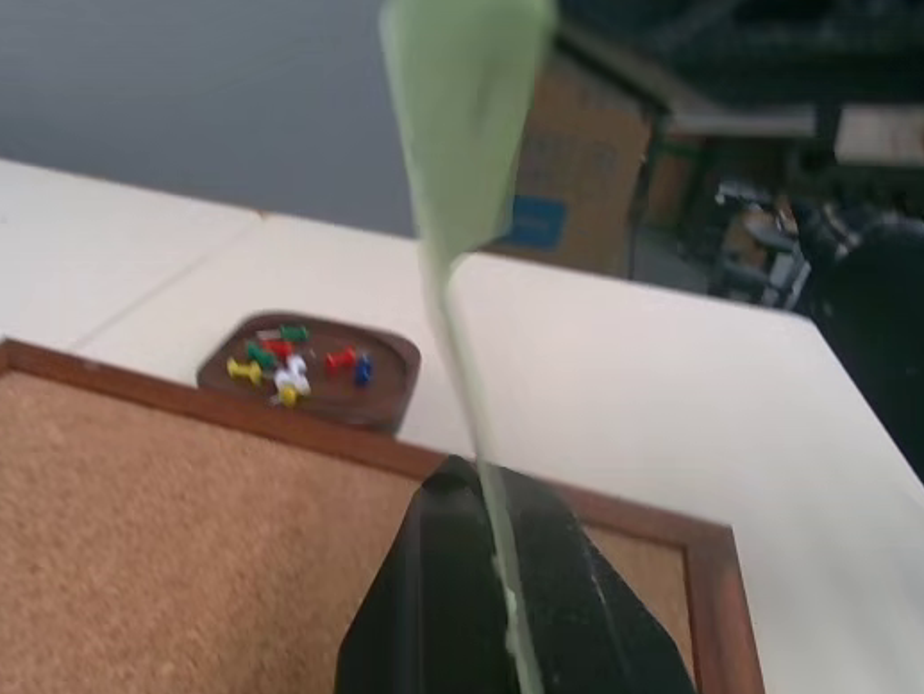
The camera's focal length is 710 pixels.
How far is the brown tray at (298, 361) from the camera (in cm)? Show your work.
True size ≈ 8.7 cm
Opposite edges: (224, 343), (413, 391)
Size in the image = √((413 - 224)² + (391 - 343)²) = 195 px
Depth = focal length · true size / size in the image = 710 · 8.7 / 195 = 31.7 cm
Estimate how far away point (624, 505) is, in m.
0.251
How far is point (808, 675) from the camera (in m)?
0.212
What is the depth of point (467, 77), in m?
0.079
